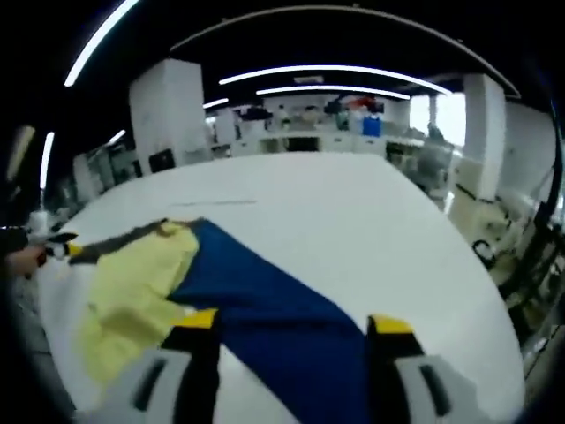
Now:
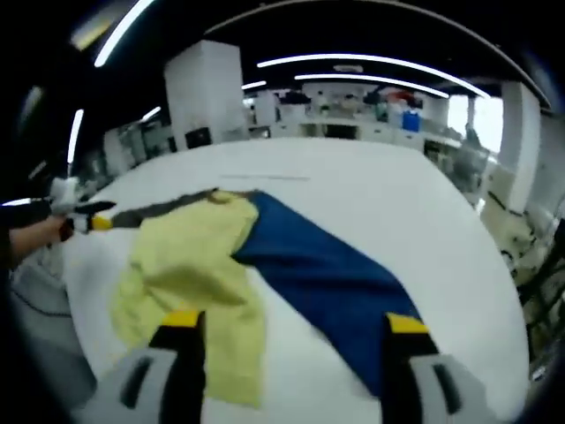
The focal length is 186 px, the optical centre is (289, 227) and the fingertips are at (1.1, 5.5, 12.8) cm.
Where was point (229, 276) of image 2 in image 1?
[165, 319]
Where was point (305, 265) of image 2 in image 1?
[243, 304]
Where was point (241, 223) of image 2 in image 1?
[180, 258]
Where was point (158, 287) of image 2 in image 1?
[112, 329]
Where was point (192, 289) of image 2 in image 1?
[136, 332]
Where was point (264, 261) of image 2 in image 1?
[202, 300]
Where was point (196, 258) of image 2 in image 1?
[137, 300]
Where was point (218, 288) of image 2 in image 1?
[157, 333]
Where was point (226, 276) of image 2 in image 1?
[163, 319]
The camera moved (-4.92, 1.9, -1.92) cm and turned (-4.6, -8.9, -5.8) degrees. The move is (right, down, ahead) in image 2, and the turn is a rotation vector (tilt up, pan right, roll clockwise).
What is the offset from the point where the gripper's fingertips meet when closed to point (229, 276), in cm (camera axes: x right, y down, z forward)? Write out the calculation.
Same point in image 1: (165, 319)
Lens distortion: too large to triangulate
Depth by eye ≈ 18.4 cm
Right of the camera ≈ -6.3 cm
Down from the camera ≈ 5.1 cm
Offset = (right, down, depth) − fingertips = (-6.3, 5.1, 18.4) − (1.1, 5.5, 12.8) = (-7.4, -0.4, 5.6) cm
Between the fingers? no
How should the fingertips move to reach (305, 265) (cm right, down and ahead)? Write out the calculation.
Same point in image 1: (243, 304)
Lens distortion: too large to triangulate
Depth by eye ≈ 22.0 cm
Right of the camera = (x − centre x) × depth ÷ focal length = (305 − 289) × 22.0 ÷ 186 = 1.9 cm
Down from the camera = (y − centre y) × depth ÷ focal length = (265 − 227) × 22.0 ÷ 186 = 4.5 cm
Offset = (right, down, depth) − fingertips = (1.9, 4.5, 22.0) − (1.1, 5.5, 12.8) = (0.8, -1.0, 9.2) cm
Between the fingers? no
